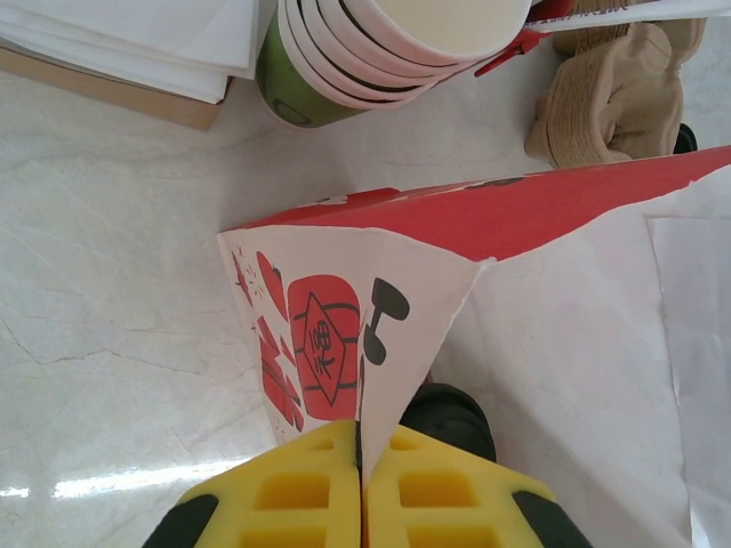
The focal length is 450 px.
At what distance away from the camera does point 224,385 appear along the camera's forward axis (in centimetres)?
30.8

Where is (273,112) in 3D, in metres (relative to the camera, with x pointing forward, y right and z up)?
(0.311, -0.059, 0.114)

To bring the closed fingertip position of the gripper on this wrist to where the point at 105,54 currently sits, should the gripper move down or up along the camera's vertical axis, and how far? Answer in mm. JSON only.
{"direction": "up", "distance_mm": 142}

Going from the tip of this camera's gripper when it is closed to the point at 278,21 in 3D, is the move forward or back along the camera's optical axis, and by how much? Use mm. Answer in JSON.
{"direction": "forward", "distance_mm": 119}

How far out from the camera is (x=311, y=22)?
7.27 inches

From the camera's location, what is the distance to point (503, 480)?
0.065 metres

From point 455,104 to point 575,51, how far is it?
0.129 m

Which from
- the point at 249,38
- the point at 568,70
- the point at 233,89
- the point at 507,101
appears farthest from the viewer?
the point at 507,101

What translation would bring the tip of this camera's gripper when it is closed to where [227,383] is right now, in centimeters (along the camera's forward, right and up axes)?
(21.7, -9.1, -3.9)

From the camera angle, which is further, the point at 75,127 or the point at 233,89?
the point at 233,89

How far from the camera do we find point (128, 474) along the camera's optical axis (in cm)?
28.5

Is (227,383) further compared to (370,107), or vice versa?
(227,383)

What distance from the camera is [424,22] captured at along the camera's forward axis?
0.162 meters

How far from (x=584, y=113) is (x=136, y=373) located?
14.39 inches

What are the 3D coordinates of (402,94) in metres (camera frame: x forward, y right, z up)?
(0.216, 0.021, 0.087)

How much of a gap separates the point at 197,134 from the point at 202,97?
60 mm

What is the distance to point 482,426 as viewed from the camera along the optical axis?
0.244 metres

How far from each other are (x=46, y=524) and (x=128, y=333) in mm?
121

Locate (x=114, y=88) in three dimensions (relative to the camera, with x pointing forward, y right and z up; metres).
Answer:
(0.241, -0.133, 0.102)

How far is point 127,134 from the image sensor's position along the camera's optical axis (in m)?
0.273

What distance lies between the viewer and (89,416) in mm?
273

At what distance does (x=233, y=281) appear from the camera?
0.302m

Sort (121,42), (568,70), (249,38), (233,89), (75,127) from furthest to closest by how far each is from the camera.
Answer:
1. (568,70)
2. (233,89)
3. (75,127)
4. (249,38)
5. (121,42)

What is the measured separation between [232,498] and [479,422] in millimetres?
207

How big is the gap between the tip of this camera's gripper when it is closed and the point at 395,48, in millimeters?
145

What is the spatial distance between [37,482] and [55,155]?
0.193m
